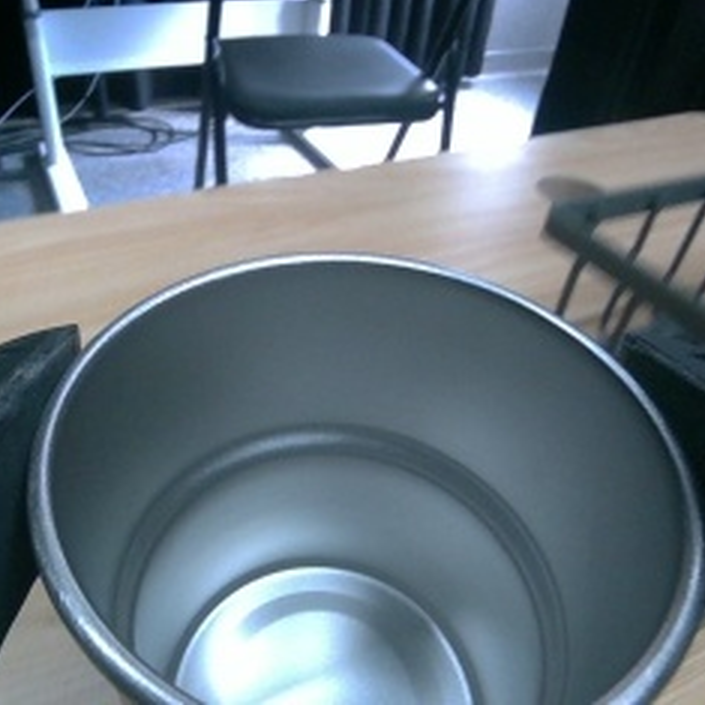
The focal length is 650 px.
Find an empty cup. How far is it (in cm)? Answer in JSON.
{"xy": [355, 583], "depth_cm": 11.5}
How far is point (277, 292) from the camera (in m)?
0.099
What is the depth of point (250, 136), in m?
1.968
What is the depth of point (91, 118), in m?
2.025
